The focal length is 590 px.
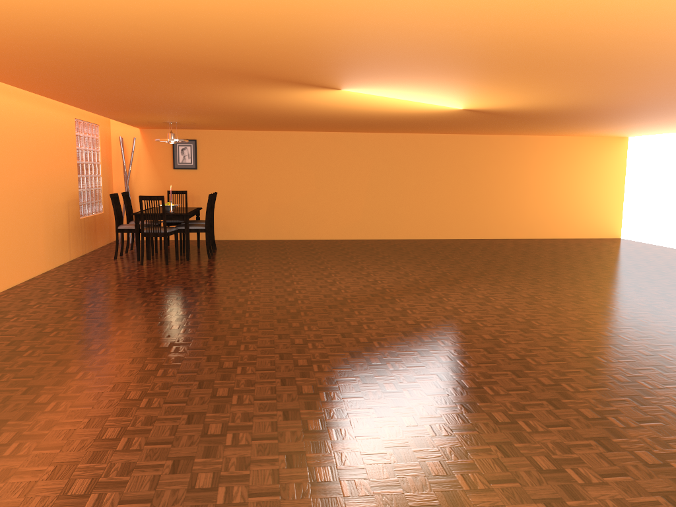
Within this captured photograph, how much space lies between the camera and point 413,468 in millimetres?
2162

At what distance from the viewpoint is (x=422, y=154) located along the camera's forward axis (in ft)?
31.2

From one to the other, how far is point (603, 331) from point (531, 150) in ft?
20.3

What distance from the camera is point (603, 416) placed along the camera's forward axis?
2639 mm

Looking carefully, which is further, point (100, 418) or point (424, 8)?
point (100, 418)

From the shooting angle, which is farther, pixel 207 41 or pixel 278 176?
pixel 278 176

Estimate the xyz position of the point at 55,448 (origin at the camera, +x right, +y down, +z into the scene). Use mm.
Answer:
(-1107, 763, 2291)

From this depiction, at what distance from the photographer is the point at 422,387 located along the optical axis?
2.98 metres

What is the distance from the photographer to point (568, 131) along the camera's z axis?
859 cm

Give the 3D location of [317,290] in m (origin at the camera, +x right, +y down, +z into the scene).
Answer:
(-0.19, 0.34, 5.39)

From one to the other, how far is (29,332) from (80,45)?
1.99m

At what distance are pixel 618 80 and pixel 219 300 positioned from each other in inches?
136

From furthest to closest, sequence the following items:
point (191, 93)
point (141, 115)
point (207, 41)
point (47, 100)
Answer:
point (141, 115), point (47, 100), point (191, 93), point (207, 41)

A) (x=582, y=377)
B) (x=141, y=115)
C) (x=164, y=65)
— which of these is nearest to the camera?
(x=582, y=377)

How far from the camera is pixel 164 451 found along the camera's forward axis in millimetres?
2277

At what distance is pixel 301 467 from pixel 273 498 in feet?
0.73

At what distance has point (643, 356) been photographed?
11.5 feet

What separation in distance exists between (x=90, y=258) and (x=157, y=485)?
579 cm

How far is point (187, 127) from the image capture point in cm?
851

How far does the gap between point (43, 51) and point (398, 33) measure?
1941mm

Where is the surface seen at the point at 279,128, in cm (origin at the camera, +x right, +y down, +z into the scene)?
(-86, -184, 860)

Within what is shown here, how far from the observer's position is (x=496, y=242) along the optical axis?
930 cm

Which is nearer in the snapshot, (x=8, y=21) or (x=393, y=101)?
(x=8, y=21)
